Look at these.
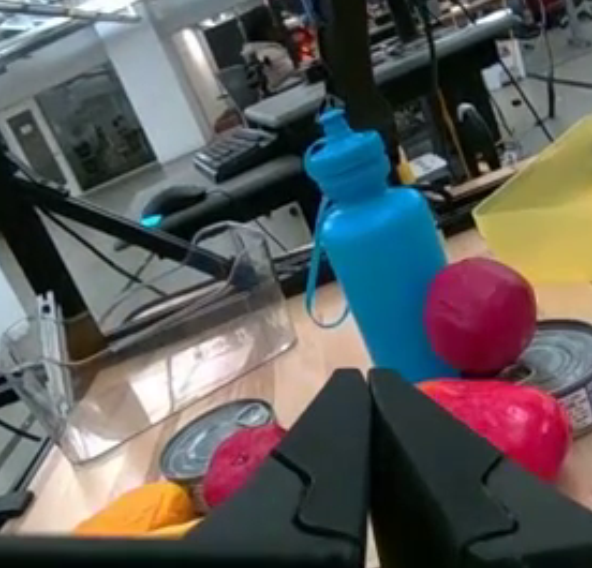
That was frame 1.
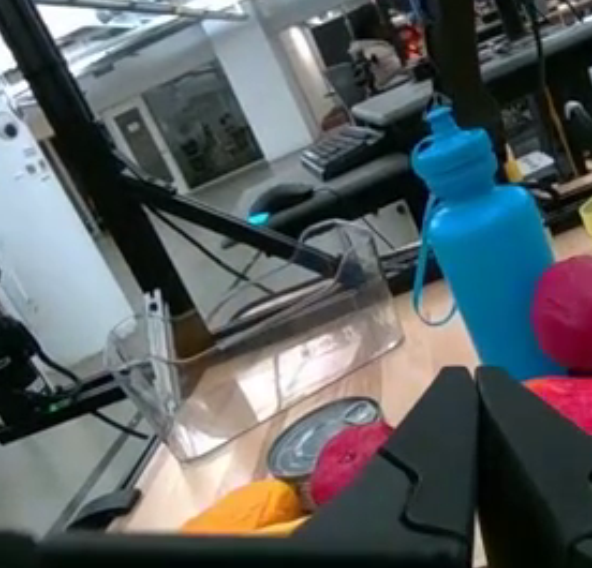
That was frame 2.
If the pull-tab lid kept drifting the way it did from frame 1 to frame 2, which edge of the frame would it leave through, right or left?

right

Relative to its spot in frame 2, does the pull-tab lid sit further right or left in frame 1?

left

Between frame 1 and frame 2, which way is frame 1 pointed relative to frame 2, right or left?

right

